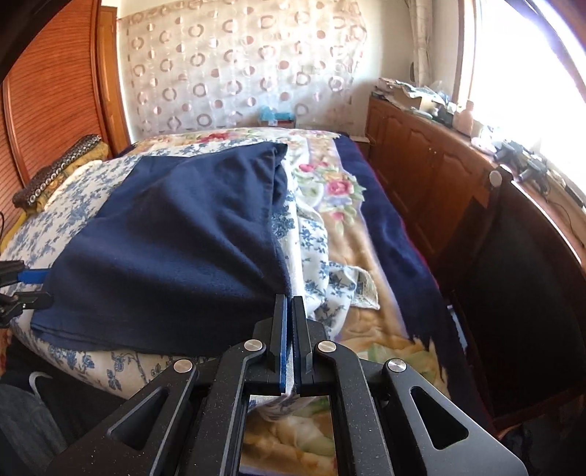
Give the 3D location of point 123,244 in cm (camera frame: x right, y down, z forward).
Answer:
(-13.5, 0.1, 15.2)

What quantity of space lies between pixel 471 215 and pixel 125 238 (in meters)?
1.187

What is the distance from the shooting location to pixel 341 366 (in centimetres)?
6.4

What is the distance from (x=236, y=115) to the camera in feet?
6.012

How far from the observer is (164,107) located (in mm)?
1675

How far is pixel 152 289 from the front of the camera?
13.0cm

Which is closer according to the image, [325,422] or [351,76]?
[325,422]

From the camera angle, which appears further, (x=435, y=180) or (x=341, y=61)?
(x=341, y=61)

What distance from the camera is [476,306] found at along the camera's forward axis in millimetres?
354

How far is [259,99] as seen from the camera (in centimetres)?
174.3

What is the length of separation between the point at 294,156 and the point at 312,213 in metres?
0.508

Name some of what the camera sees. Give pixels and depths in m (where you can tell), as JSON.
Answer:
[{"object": "wooden wardrobe", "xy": [48, 92]}, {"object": "flowered blanket", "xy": [341, 190], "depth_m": 0.799}, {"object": "navy garment", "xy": [176, 234], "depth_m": 0.164}, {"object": "wooden cabinet", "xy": [421, 165], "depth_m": 1.127}, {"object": "studded cushion", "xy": [55, 165]}]

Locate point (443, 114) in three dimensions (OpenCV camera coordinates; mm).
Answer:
(1074, -880, 1078)

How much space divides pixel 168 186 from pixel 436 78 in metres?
2.029

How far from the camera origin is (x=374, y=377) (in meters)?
0.063

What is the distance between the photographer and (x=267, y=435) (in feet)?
0.835

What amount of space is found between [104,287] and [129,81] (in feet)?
8.169

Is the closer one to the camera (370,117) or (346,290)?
(346,290)
